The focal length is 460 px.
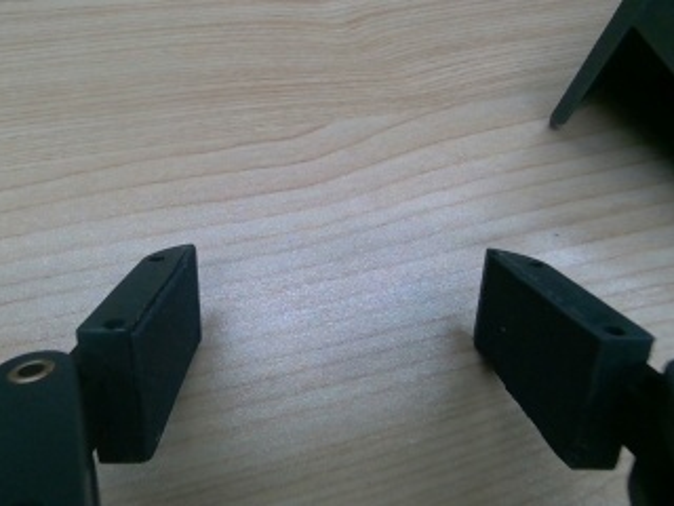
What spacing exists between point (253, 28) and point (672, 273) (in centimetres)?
14.9

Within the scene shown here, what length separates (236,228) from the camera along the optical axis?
0.398ft

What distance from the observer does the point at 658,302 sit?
122mm

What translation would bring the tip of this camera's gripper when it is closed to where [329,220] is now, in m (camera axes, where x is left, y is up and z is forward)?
(0.001, 0.016, 0.011)

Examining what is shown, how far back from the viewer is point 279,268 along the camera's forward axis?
117 millimetres

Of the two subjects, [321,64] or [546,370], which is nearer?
[546,370]

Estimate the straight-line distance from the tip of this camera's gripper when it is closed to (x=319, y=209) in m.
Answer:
0.02

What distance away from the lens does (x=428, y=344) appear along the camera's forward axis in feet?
0.36

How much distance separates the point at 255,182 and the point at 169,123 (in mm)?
36

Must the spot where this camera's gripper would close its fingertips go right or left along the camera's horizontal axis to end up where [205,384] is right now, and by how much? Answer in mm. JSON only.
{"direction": "left", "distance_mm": 29}

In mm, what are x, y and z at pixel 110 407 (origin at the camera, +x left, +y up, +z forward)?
(33, -23, 64)

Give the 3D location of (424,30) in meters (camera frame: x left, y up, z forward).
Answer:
(-0.031, 0.081, 0.169)

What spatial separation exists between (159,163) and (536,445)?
12.0 cm

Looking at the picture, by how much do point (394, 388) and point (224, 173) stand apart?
74mm

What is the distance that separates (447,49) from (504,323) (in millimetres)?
114

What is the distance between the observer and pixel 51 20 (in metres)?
0.16

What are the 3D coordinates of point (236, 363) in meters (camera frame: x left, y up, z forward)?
(0.023, -0.026, 0.104)

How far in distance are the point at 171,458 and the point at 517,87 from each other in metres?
0.15

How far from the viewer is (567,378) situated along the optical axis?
70 mm

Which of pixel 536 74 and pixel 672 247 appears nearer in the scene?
pixel 672 247

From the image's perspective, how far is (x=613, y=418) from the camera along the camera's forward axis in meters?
0.07

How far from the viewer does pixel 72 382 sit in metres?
0.06

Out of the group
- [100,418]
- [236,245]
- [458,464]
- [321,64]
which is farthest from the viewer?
[321,64]

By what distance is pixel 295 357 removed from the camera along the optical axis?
0.11 metres

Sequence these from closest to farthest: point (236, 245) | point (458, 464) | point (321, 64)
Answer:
1. point (458, 464)
2. point (236, 245)
3. point (321, 64)

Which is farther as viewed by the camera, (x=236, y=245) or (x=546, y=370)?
(x=236, y=245)

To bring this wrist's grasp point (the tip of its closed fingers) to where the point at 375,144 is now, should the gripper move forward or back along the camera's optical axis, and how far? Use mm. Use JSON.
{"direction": "forward", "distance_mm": 26}
